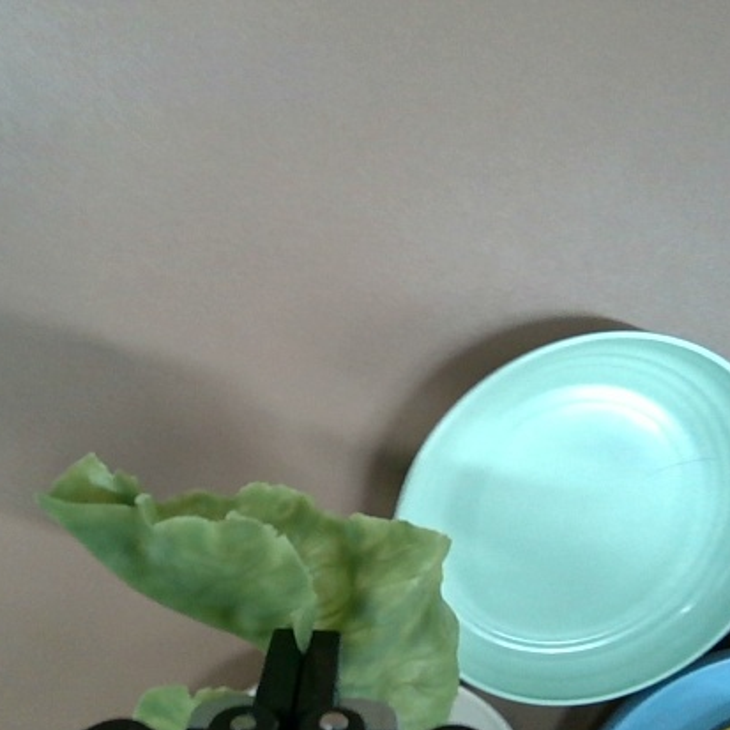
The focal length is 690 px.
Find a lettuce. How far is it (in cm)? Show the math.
Pixel: (255, 561)
Opposite edges: (230, 632), (307, 495)
Span in the image = √((307 − 230)² + (632 − 495)²) = 157 px
True span ≈ 3.8 cm
Depth = focal length × true span / span in the image = 690 × 3.8 / 157 = 16.7 cm
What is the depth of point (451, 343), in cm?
31.8
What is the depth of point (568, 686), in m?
0.359
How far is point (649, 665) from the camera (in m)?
0.358
